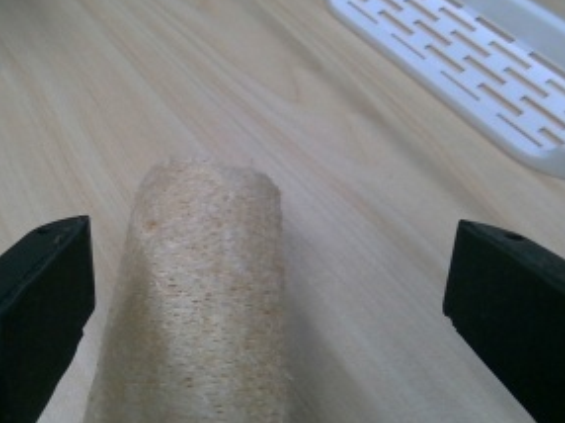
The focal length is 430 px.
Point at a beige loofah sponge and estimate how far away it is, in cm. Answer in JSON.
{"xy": [190, 372], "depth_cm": 9.2}
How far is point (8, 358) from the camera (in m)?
0.062
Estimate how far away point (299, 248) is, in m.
0.158
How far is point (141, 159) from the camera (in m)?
0.179
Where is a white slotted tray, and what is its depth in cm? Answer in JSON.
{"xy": [546, 89], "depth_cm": 19.1}
